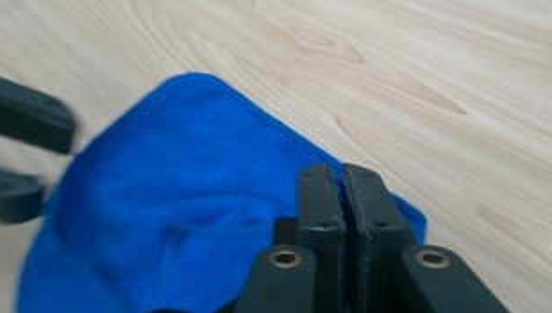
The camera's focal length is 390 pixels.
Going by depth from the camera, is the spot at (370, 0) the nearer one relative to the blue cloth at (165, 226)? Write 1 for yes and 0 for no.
0
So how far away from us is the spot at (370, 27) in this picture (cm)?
27.1 centimetres
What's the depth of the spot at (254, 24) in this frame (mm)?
283 millimetres
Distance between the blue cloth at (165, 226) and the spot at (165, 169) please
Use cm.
3.4 centimetres
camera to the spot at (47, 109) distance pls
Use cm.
14.6 centimetres
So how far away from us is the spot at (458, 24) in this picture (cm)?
26.7 centimetres
